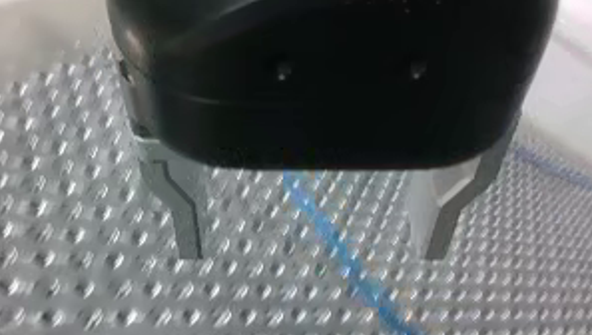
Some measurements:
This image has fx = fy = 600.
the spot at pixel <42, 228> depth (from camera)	24.5 cm
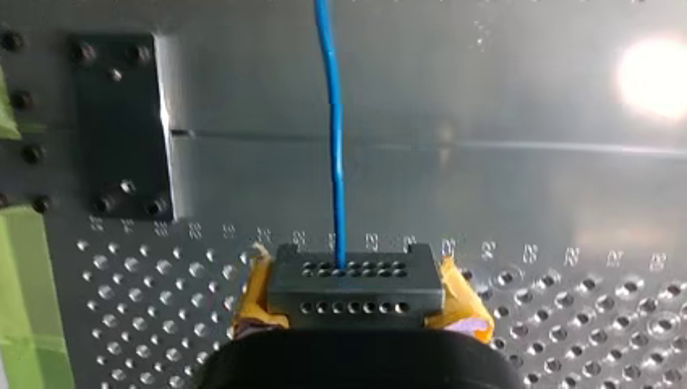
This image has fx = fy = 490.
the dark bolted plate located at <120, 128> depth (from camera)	25.7 cm
